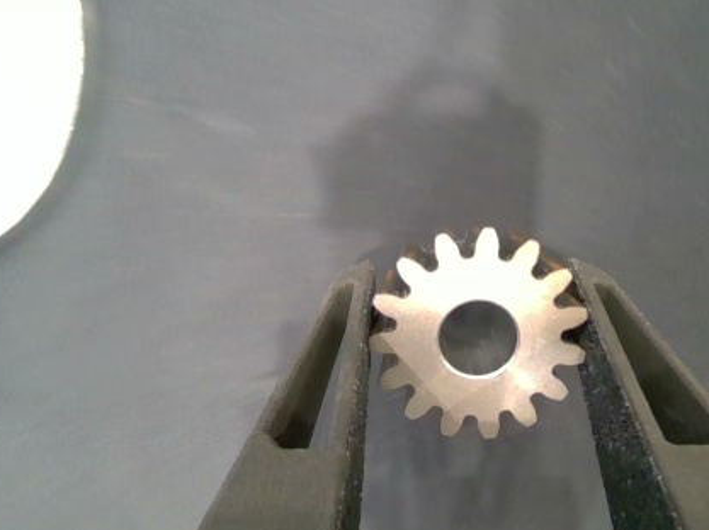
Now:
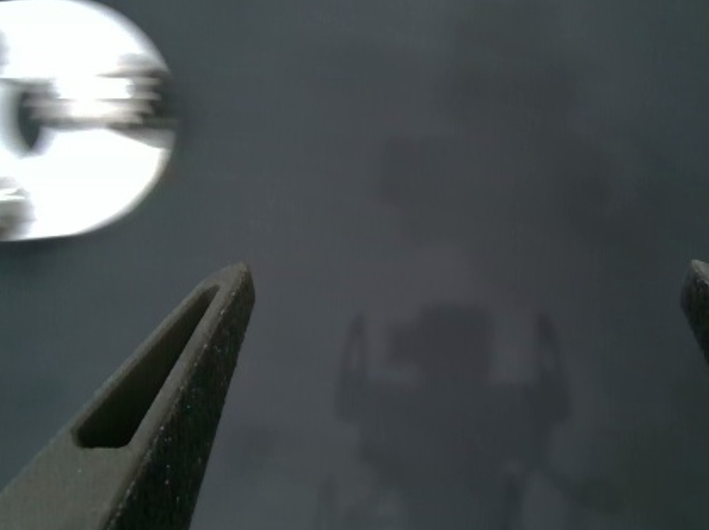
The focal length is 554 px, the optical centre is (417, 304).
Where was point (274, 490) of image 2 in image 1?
out of view
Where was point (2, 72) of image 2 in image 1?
out of view
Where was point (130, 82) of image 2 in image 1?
out of view
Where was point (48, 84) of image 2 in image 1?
out of view
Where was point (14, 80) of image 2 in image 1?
out of view
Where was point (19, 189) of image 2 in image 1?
out of view
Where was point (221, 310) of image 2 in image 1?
on the gripper
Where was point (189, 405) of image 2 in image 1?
on the gripper
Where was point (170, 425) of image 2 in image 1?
on the gripper
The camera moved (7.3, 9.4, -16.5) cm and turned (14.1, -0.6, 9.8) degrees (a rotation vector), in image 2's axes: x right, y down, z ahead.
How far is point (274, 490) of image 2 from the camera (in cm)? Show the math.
In image 1: out of view, so can't triangulate
Depth by eye ≈ 32.9 cm
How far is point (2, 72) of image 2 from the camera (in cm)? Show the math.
In image 1: out of view, so can't triangulate
Depth by eye ≈ 31.9 cm
